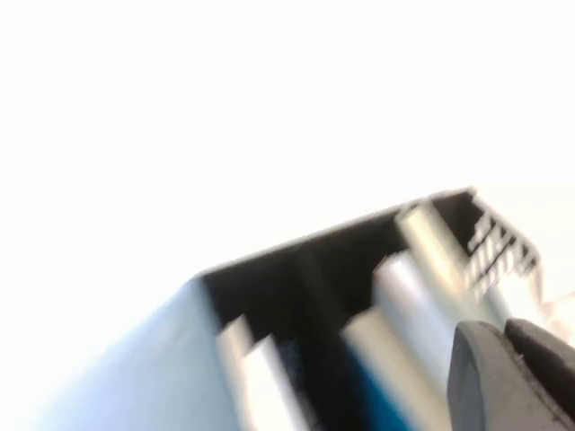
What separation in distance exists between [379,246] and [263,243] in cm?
10.6

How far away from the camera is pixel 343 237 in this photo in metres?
0.46

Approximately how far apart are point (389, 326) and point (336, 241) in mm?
85

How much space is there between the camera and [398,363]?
0.40 meters

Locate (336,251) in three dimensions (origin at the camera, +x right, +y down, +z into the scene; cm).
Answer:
(4.1, 3.0, 46.4)

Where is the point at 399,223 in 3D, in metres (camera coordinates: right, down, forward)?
(0.095, 0.005, 0.461)

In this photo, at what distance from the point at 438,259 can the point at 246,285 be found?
0.16 metres

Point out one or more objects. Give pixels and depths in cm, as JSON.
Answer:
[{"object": "stand", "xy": [269, 277], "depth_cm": 46.1}]

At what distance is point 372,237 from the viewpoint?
1.547 ft

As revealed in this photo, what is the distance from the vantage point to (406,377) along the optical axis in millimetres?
392

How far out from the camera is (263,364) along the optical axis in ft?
1.32

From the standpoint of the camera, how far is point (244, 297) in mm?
465

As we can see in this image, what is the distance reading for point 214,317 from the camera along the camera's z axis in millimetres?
465

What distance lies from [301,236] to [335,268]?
0.05 m

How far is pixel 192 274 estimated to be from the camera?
0.44m
